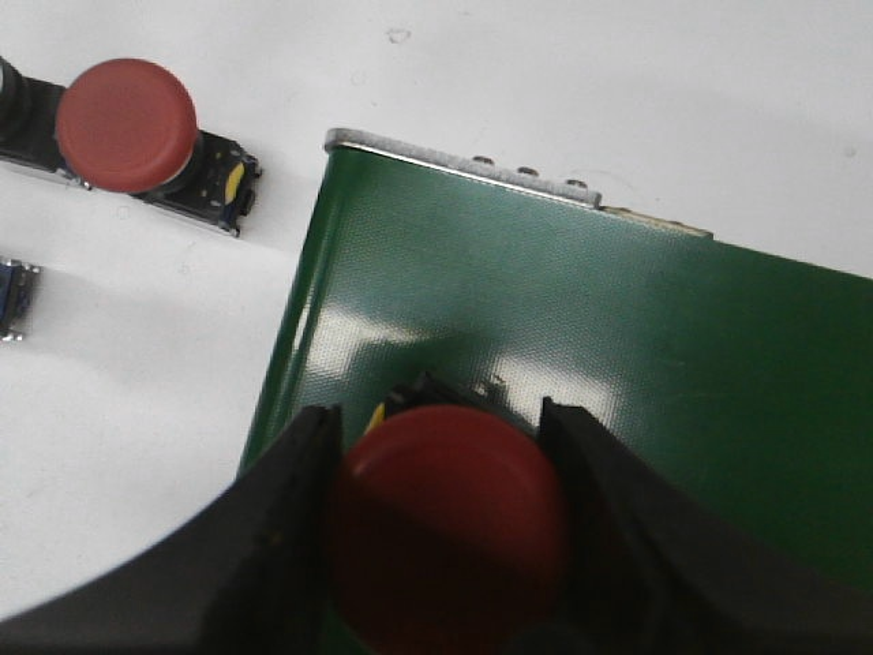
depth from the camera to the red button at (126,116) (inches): 7.3
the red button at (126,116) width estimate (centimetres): 3.8
